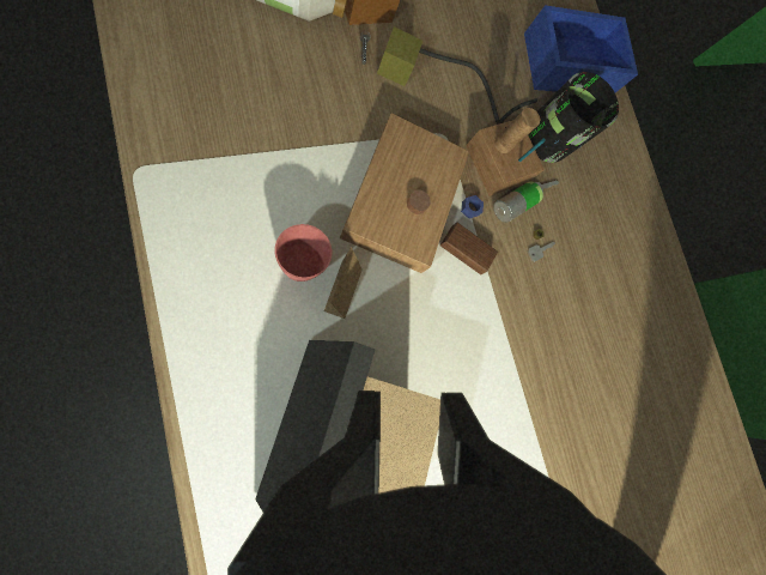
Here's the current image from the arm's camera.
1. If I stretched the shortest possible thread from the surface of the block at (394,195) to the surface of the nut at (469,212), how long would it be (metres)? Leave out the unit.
0.022
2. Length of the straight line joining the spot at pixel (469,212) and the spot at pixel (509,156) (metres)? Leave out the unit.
0.091
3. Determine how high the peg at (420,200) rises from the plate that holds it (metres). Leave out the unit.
0.012
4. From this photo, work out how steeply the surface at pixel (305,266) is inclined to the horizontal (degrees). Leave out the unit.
0
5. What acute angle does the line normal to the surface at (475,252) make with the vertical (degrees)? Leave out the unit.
1
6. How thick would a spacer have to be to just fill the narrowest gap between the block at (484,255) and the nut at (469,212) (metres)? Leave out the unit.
0.025
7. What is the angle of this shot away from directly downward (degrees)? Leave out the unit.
18
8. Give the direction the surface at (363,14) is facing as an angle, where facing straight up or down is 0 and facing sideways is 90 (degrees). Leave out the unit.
90
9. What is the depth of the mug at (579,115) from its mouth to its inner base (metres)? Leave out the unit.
0.091
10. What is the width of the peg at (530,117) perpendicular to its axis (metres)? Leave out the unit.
0.025
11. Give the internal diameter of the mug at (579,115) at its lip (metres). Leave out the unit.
0.075
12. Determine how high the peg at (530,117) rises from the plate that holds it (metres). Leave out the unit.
0.062
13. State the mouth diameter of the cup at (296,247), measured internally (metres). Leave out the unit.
0.057
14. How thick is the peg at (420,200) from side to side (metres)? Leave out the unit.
0.026
